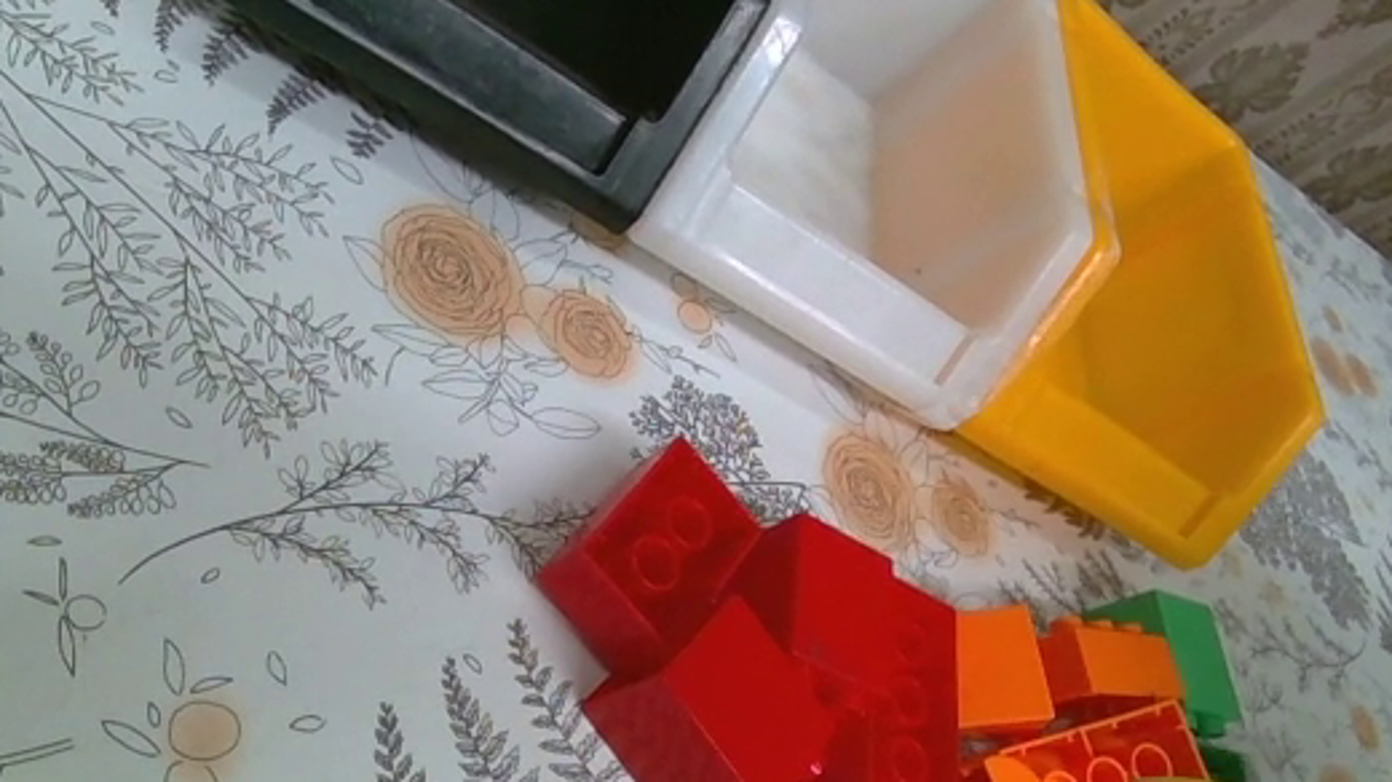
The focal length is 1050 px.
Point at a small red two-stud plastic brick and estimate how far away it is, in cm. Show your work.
Location: (646, 569)
Edges: (581, 635), (728, 487)
Apparent size = √((728 − 581)² + (635 − 487)²) = 209 px
Actual size ≈ 5.2 cm
Distance from the camera = focal length × actual size ÷ apparent size = 1050 × 5.2 ÷ 209 = 26.1 cm
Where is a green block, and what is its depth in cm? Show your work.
Location: (1173, 617)
Edges: (1132, 598), (1239, 707)
Apparent size = √((1239 − 1132)² + (707 − 598)²) = 153 px
Actual size ≈ 4.7 cm
Distance from the camera = focal length × actual size ÷ apparent size = 1050 × 4.7 ÷ 153 = 32.3 cm
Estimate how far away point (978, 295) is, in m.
0.324
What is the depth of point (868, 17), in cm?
39.2
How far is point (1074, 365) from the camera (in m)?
0.425
